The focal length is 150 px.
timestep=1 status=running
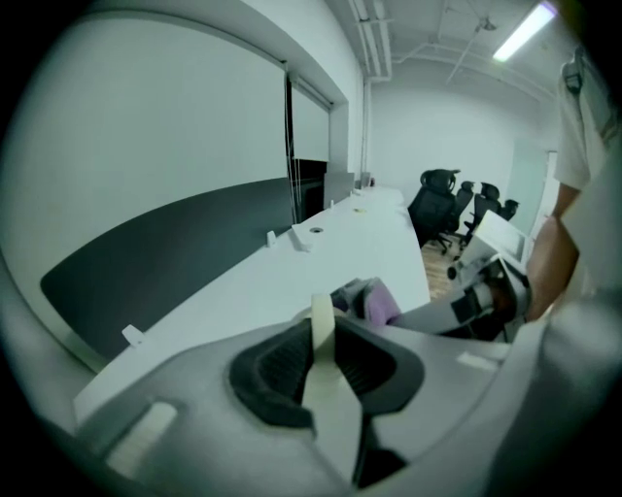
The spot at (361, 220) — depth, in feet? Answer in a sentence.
In this image, the depth of the spot at (361, 220) is roughly 3 ft.
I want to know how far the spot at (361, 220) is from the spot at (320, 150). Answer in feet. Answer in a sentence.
A string stretched from the spot at (361, 220) to the spot at (320, 150) would measure 3 ft.
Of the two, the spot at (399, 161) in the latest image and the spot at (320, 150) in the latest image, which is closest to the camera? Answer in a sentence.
When the spot at (399, 161) in the latest image and the spot at (320, 150) in the latest image are compared by distance to the camera, the closer is the spot at (320, 150) in the latest image.
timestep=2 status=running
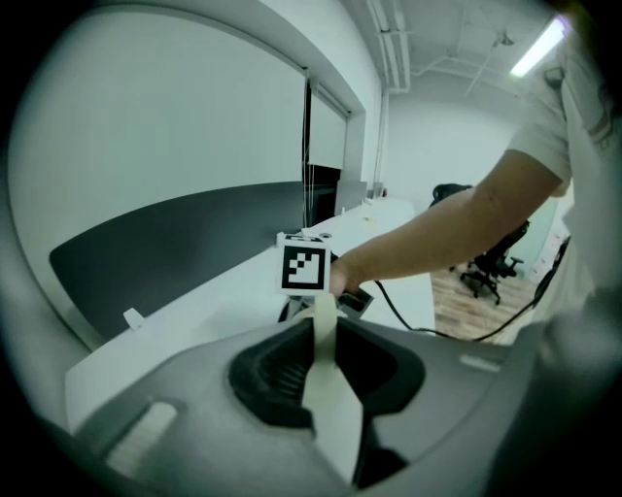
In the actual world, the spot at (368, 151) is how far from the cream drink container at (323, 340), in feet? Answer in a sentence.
The 3D distance between the spot at (368, 151) and the cream drink container at (323, 340) comes to 7 ft.
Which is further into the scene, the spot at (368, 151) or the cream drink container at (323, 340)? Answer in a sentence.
Out of the spot at (368, 151) and the cream drink container at (323, 340), the one further from the camera is the spot at (368, 151).
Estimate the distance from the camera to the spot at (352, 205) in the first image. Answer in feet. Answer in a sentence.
The camera depth at the spot at (352, 205) in the first image is 4 ft.
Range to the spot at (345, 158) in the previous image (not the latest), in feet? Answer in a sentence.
The depth of the spot at (345, 158) in the previous image (not the latest) is 5 ft.
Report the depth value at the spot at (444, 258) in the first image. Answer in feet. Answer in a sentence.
Looking through the camera, the spot at (444, 258) in the first image is about 6 ft away.
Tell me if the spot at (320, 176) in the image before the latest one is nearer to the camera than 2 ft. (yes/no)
No.
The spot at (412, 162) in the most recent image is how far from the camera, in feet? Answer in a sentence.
The camera depth at the spot at (412, 162) in the most recent image is 7 ft.
